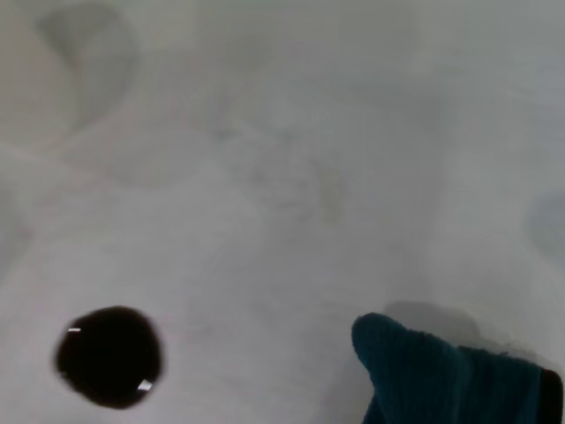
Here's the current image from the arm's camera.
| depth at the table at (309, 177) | 244 mm |
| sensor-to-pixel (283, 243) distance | 238 mm |
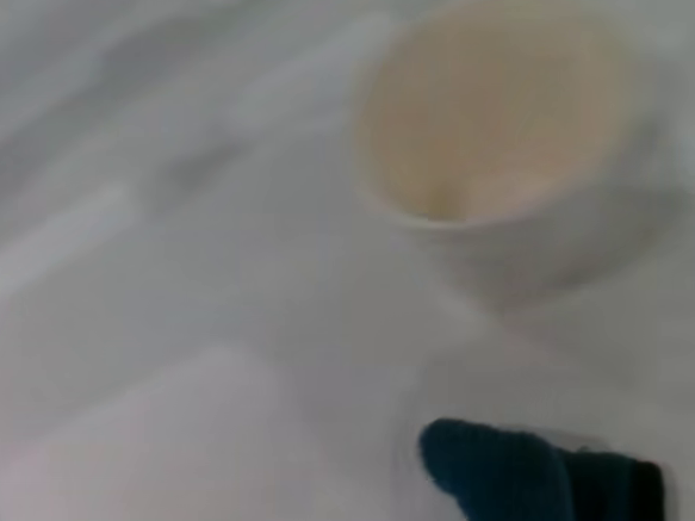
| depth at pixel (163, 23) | 335 mm |
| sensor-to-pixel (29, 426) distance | 267 mm |
